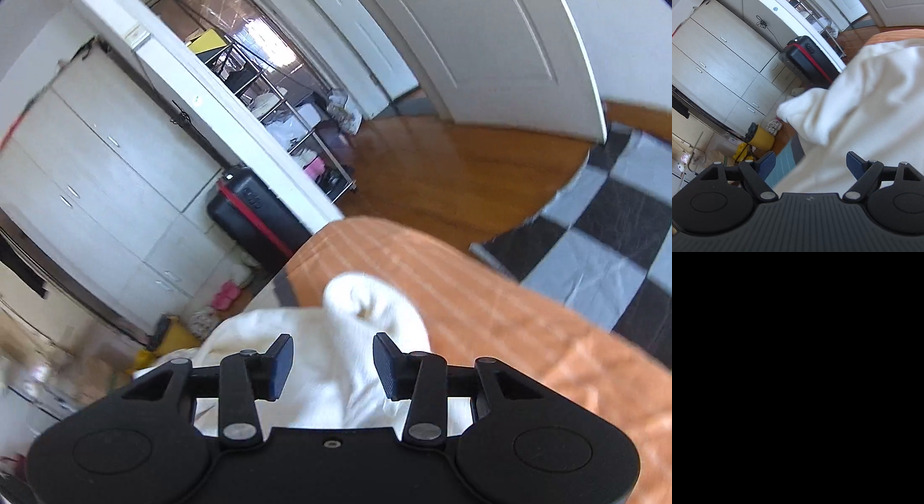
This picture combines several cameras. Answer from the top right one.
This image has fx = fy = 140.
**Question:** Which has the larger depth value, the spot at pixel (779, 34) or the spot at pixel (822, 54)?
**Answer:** spot at pixel (779, 34)

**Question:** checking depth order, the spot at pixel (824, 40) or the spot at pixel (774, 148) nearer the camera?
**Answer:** spot at pixel (824, 40)

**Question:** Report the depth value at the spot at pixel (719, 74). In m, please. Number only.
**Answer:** 1.314

